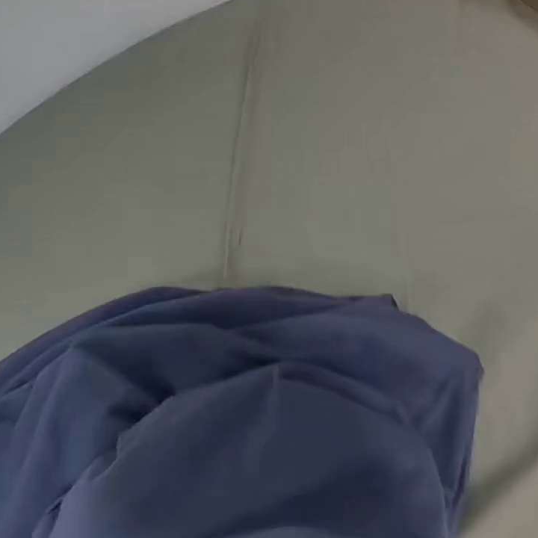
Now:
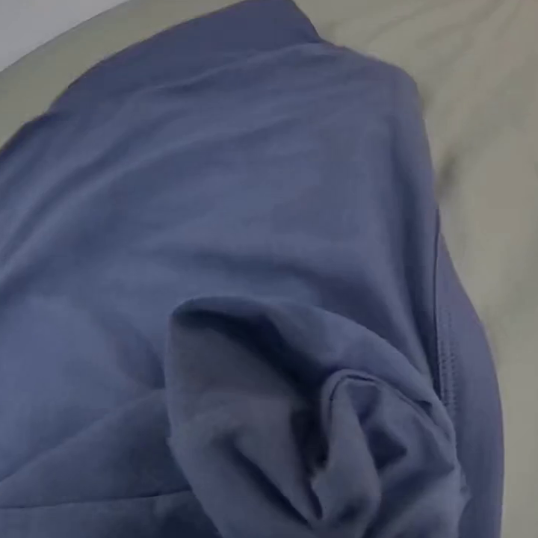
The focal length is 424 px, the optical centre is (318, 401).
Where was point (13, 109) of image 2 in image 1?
out of view
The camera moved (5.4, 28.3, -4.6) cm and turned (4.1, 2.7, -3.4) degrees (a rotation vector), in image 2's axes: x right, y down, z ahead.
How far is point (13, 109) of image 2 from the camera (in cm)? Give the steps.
Same point in image 1: out of view, so can't triangulate
Estimated depth ≈ 33.3 cm
